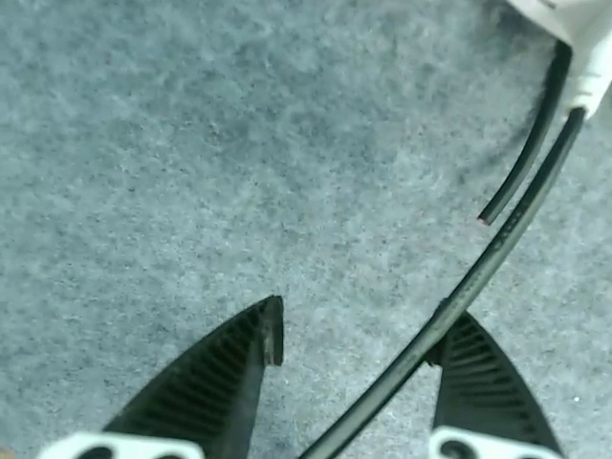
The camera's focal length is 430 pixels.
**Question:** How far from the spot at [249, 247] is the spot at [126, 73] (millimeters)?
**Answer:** Approximately 74 mm.

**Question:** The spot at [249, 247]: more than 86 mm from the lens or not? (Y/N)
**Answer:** Y.

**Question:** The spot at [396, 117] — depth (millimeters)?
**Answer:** Approximately 156 mm.

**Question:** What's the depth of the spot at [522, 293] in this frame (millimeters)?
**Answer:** Approximately 171 mm.

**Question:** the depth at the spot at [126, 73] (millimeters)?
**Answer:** Approximately 151 mm.

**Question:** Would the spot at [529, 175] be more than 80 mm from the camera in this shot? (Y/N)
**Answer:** Y.

